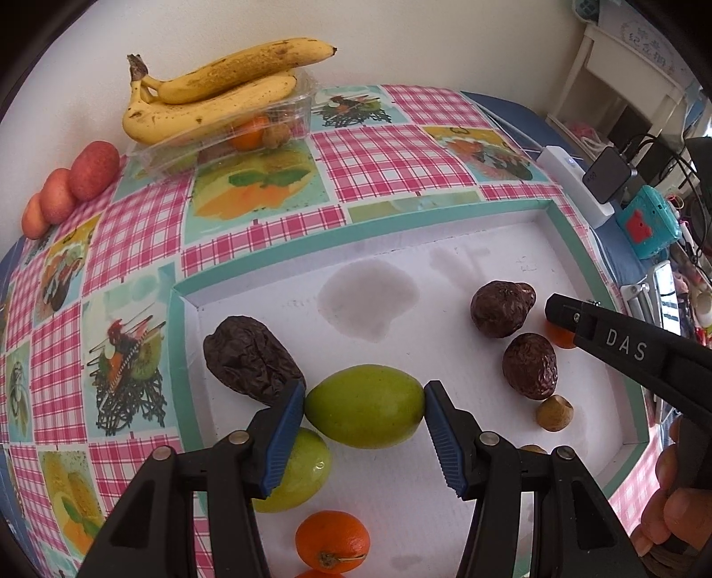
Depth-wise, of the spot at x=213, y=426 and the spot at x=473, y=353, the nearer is the spot at x=213, y=426.
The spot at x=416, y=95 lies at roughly 10.9 inches from the camera.
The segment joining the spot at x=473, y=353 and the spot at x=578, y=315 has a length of 2.6 inches.
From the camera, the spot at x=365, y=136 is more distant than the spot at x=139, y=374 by 3.7 inches.
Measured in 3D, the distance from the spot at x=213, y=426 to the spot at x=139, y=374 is 2.7 inches.
